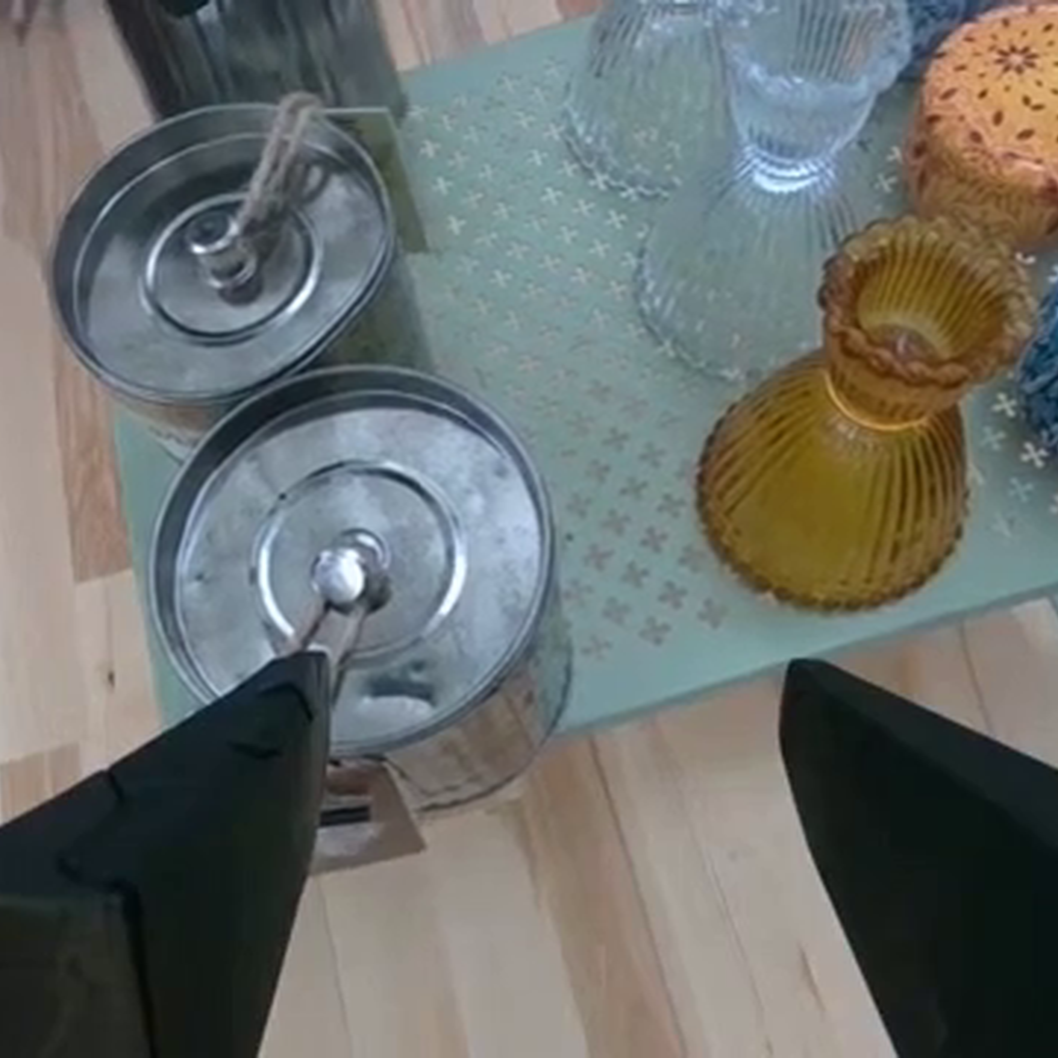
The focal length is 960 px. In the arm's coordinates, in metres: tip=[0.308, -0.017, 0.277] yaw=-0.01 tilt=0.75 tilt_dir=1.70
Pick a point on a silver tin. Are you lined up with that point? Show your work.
Silver tin: at (189, 339)
Where the gripper would land, going straight down: (586, 850)
Gap right in the image ~ -0.076 m
Gap up in the image ~ 0.088 m
Image right, in the arm's axes = (cos(yaw), sin(yaw)) = (cos(-0.01), sin(-0.01)) = (1.000, -0.010)
Image up, in the arm's axes = (-sin(yaw), cos(yaw)) = (0.010, 1.000)
Move = gap right * image right + gap up * image up = -0.076 * (1.000, -0.010) + 0.088 * (0.010, 1.000) = (-0.075, 0.089) m
New position = tip + move = (0.308, -0.017) + (-0.075, 0.089) = (0.233, 0.072) m
Distance to move = sqrt((-0.075)**2 + 0.089**2) = 0.116 m
Lined up (within 0.02 m)? 0.116 >= 0.02, so no
